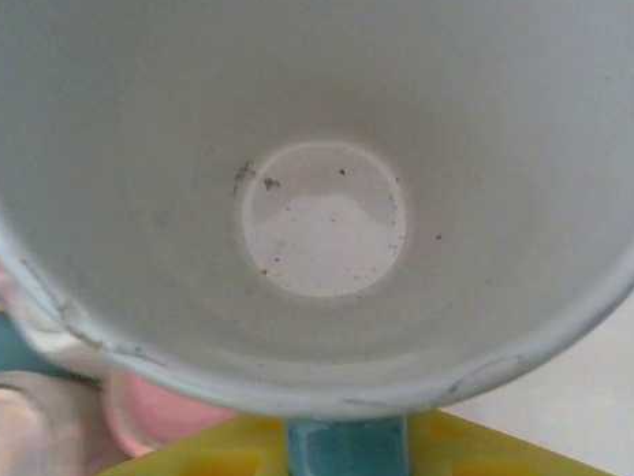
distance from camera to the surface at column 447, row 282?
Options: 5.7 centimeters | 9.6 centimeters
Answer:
9.6 centimeters
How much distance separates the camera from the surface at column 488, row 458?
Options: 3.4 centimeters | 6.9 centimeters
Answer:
6.9 centimeters
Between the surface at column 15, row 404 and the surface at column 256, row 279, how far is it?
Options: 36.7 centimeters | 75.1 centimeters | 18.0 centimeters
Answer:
18.0 centimeters
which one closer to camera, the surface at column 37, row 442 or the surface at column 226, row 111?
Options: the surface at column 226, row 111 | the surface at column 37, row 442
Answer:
the surface at column 226, row 111
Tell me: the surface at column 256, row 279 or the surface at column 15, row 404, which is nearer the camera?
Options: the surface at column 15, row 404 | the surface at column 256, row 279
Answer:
the surface at column 256, row 279
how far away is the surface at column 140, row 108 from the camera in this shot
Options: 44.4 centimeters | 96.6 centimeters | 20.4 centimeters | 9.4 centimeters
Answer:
9.4 centimeters
